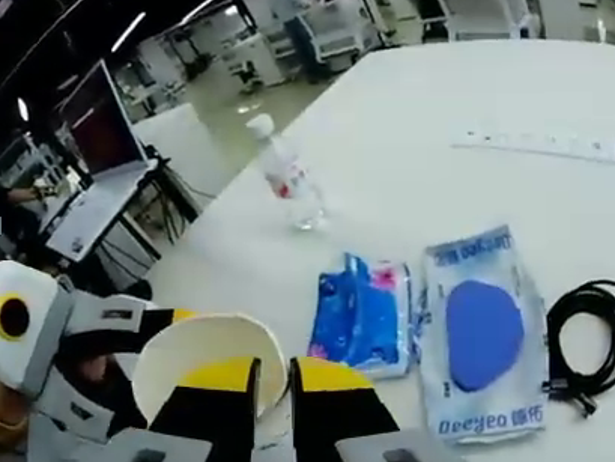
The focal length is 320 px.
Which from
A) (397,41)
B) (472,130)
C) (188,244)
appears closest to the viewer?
(472,130)

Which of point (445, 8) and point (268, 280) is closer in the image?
point (268, 280)

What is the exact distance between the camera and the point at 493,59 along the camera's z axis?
2.066 feet

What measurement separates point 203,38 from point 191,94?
1.161 m

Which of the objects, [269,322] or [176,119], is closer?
[269,322]

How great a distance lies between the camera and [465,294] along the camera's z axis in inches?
11.20

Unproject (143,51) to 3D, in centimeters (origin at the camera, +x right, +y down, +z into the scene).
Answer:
(-276.2, -311.3, 430.9)

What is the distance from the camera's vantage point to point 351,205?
0.477 m

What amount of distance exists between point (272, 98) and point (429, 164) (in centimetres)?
365.5

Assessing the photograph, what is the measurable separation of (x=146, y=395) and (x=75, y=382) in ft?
0.228

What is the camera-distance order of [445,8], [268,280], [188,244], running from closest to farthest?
[268,280]
[188,244]
[445,8]

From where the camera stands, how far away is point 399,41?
3.027 meters

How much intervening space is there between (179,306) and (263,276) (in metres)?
0.152

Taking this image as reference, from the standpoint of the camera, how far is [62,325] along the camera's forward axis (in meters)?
0.152

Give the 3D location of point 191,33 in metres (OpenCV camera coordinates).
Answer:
(-1.994, -3.556, 4.624)

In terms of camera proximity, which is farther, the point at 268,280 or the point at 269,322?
the point at 268,280

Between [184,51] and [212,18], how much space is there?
0.832 metres

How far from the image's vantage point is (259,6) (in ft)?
15.934

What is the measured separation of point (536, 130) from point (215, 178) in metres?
2.013

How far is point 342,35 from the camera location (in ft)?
8.071

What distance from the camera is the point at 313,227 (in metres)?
0.476

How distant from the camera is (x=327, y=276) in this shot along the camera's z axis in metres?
0.373

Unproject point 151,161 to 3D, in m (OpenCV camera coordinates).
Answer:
(-0.316, -0.141, 0.579)
